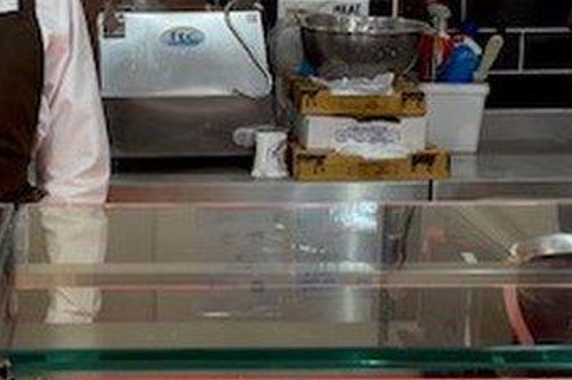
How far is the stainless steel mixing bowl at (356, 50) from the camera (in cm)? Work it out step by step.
Opposite edges: (301, 44), (420, 52)
Physical size ≈ 30.0 cm
Apparent size = √((420 - 301)² + (52 - 44)²) = 119 px
Focal length ≈ 1260 px
Distance = focal length · physical size / apparent size = 1260 · 30.0 / 119 = 317.6 cm
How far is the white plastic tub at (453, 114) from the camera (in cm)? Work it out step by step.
Opposite edges: (456, 83), (456, 154)
Physical size ≈ 19.6 cm
Apparent size = 154 - 83 = 71 px
Distance = focal length · physical size / apparent size = 1260 · 19.6 / 71 = 347.8 cm
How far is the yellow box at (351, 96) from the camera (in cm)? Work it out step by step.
Opposite edges: (292, 99), (426, 99)
Physical size ≈ 33.5 cm
Apparent size = 426 - 292 = 134 px
Distance = focal length · physical size / apparent size = 1260 · 33.5 / 134 = 315.0 cm
